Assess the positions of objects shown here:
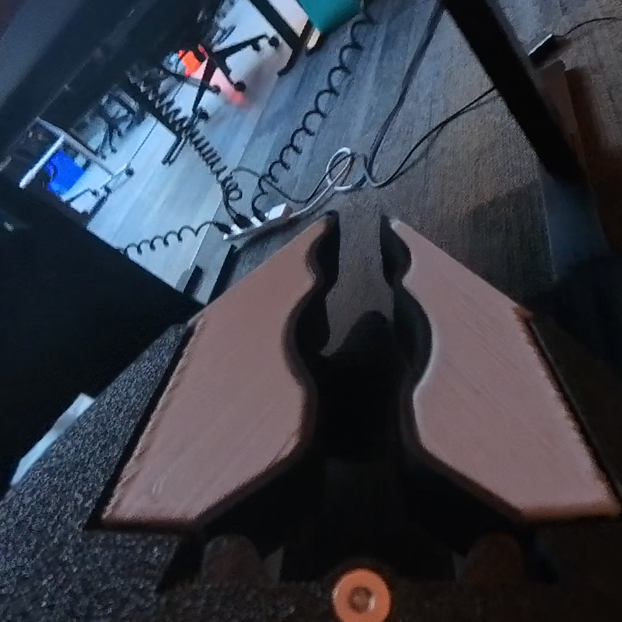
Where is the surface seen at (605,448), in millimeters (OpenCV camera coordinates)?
(42, 19, 69)

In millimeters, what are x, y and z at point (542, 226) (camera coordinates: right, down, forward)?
(378, -140, 781)

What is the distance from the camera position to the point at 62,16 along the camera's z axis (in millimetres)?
396

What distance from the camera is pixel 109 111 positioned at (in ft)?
15.422

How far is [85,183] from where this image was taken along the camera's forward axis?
434.1 cm

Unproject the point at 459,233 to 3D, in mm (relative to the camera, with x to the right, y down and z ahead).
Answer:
(281, -148, 914)

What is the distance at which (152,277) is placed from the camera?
593 mm

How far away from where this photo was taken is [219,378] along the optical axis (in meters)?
0.086

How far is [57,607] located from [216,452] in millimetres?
23

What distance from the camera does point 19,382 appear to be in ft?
1.334

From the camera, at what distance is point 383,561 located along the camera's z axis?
198mm

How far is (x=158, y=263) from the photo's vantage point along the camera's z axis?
2109 mm

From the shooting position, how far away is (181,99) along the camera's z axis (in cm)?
342.0
